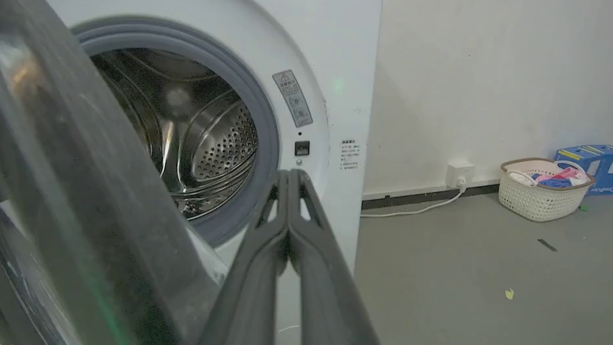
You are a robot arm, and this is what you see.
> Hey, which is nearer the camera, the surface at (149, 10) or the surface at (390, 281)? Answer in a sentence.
Measured from the camera, the closer of the surface at (149, 10) and the surface at (390, 281) is the surface at (149, 10).
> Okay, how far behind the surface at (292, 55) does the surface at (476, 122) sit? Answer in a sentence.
The front-to-back separation from the surface at (292, 55) back to the surface at (476, 122) is 779 millimeters.
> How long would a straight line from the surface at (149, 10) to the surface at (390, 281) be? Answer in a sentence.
The straight-line distance between the surface at (149, 10) and the surface at (390, 281) is 833 millimeters.
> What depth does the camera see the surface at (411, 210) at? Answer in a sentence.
By my estimate, the surface at (411, 210) is 1214 millimeters from the camera.
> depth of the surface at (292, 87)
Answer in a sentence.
The surface at (292, 87) sits 420 millimeters from the camera.
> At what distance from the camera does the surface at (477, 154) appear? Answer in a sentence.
The surface at (477, 154) has a depth from the camera of 1244 millimeters.
